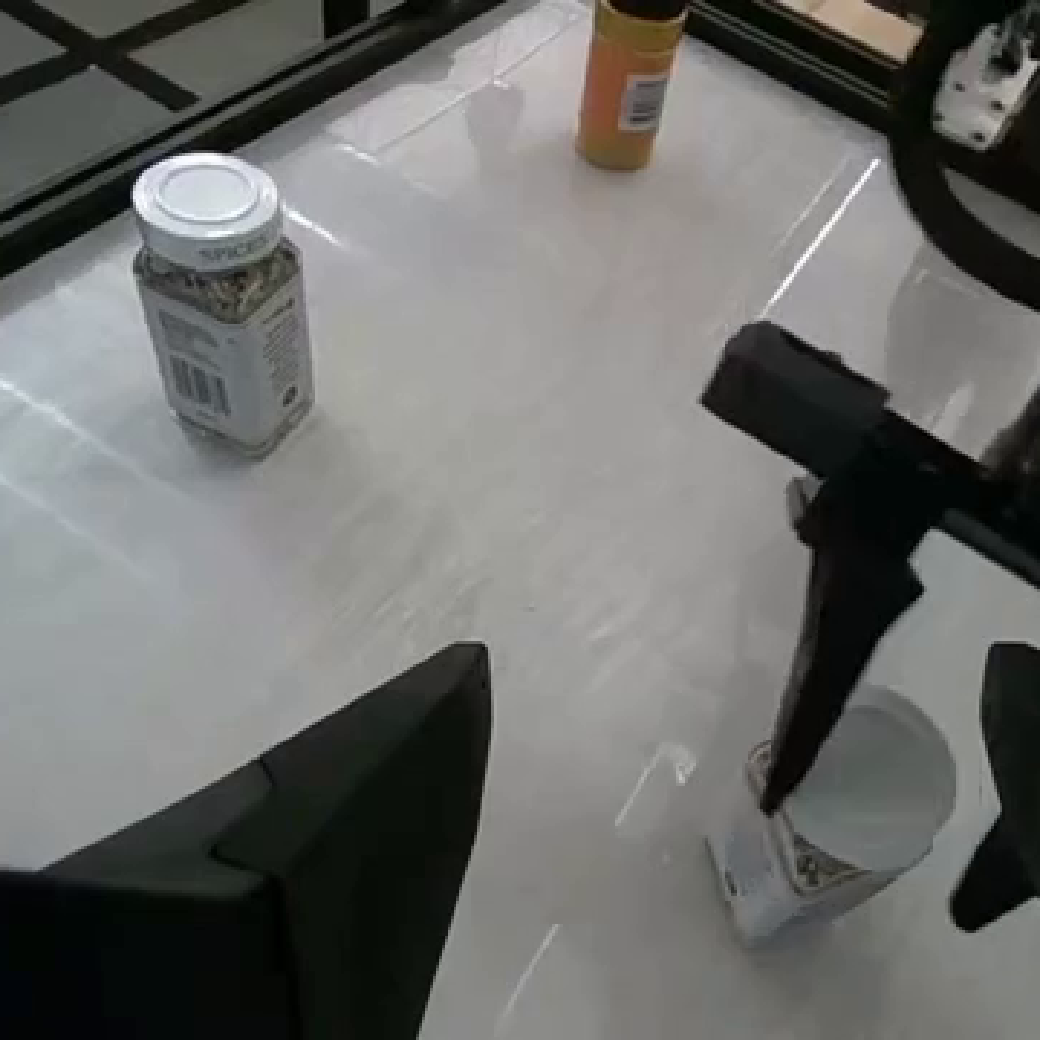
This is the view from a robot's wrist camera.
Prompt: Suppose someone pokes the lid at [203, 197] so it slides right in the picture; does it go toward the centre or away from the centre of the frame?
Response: Toward the centre.

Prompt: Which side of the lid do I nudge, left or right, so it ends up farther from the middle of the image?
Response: Right.

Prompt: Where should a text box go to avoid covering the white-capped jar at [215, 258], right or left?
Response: Right.

